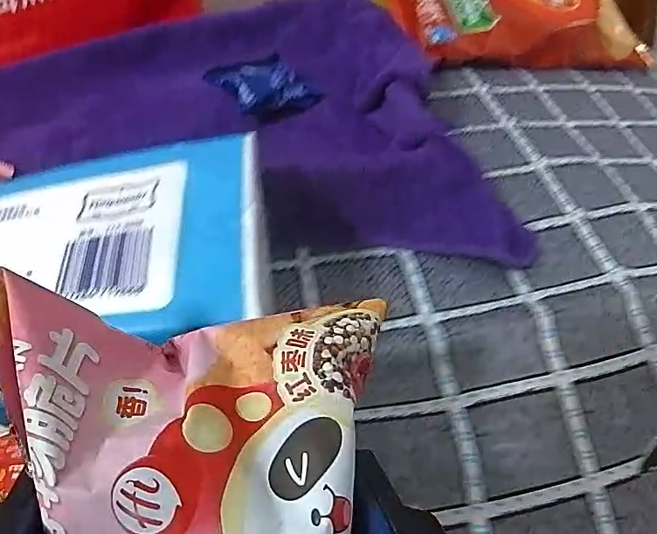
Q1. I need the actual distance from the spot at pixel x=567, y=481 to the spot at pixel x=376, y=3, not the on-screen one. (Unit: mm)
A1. About 300 mm

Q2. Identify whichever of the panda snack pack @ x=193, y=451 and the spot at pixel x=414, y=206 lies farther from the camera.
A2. The spot at pixel x=414, y=206

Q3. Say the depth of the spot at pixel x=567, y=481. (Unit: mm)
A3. About 155 mm

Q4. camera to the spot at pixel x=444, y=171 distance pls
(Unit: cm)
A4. About 21.4 cm

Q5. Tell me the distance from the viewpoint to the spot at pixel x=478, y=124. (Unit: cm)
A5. About 29.0 cm

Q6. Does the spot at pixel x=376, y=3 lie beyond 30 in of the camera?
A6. No

